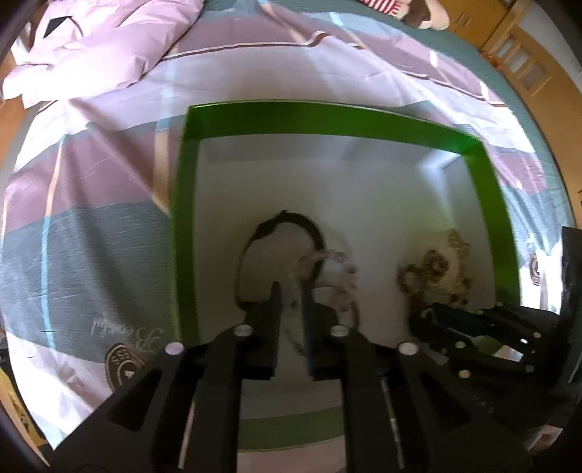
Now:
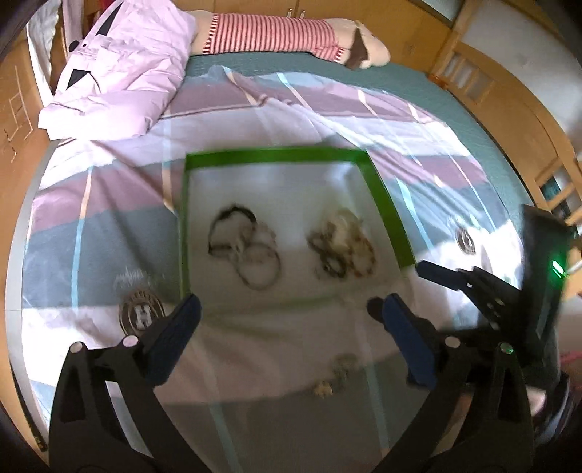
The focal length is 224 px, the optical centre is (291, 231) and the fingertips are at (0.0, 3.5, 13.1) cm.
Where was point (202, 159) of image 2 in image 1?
[218, 114]
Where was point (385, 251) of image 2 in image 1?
[481, 298]
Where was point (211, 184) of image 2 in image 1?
[239, 161]
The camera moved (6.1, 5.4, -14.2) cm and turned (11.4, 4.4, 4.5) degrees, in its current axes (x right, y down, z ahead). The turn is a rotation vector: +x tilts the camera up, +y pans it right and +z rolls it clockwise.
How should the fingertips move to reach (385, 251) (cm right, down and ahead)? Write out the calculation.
In image 1: (481, 298)
Lens distortion: too large to triangulate
Depth: about 31.1 cm
Right of the camera: about 14.0 cm
Down from the camera: about 3.1 cm
Offset = (right, down, depth) - fingertips = (14.0, 3.1, 31.1) - (0.0, 3.5, 13.1) = (14.0, -0.4, 18.0) cm
If I closed now, would that point be between the fingertips? no
